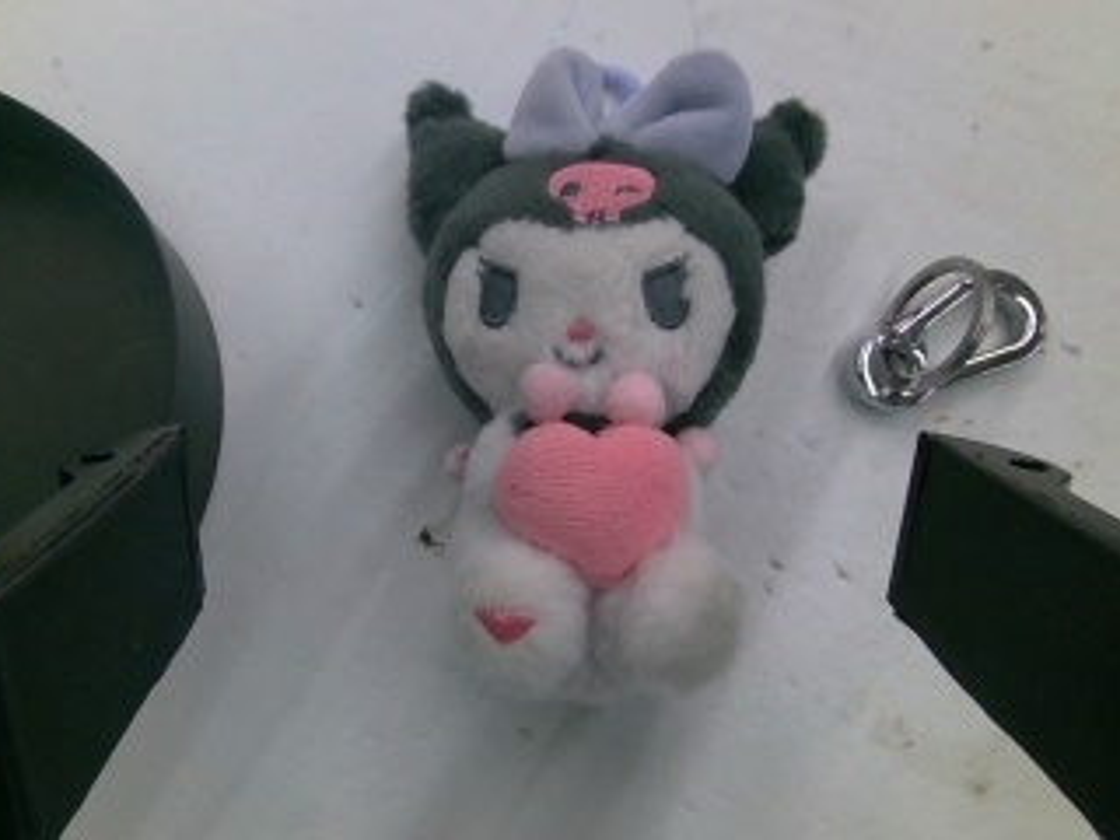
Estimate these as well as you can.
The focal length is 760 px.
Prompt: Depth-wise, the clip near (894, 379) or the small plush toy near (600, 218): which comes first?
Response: The small plush toy

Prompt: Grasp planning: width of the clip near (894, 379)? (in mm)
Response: 25mm

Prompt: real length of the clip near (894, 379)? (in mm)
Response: 45mm

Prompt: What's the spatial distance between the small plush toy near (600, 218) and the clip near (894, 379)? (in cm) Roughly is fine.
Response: 9cm

